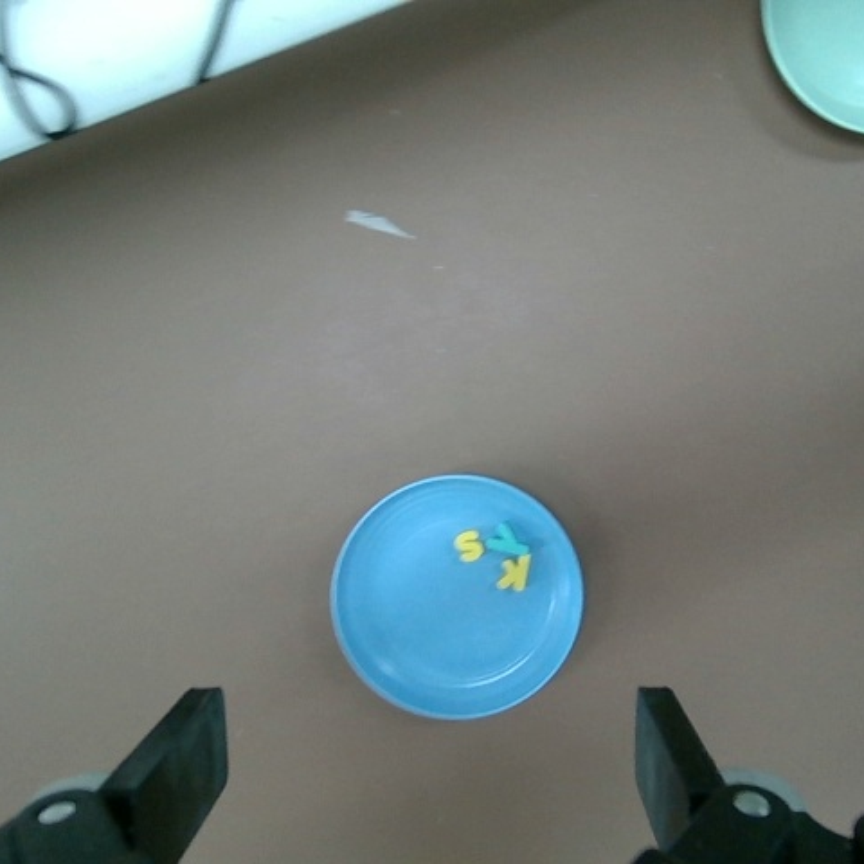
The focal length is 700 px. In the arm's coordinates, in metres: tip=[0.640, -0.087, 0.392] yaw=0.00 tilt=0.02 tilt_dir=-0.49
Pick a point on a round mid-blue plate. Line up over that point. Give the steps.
Round mid-blue plate: pixel (454, 625)
Going straight down, the gripper lands at: (455, 467)
Error right in the image ~ -0.004 m
Error up in the image ~ -0.127 m
Image right, in the arm's axes = (cos(yaw), sin(yaw)) = (cos(0.00), sin(0.00)) = (1.000, 0.000)
Image up, in the arm's axes = (-sin(yaw), cos(yaw)) = (0.000, 1.000)
Move = error right * image right + error up * image up = -0.004 * (1.000, 0.000) + (-0.127) * (0.000, 1.000) = (-0.004, -0.127) m
Target = tip + move = (0.640, -0.087) + (-0.004, -0.127) = (0.636, -0.214) m
Distance to move = sqrt((-0.004)**2 + (-0.127)**2) = 0.127 m
Lined up to begin with (within 0.02 m)? 0.127 >= 0.02, so no
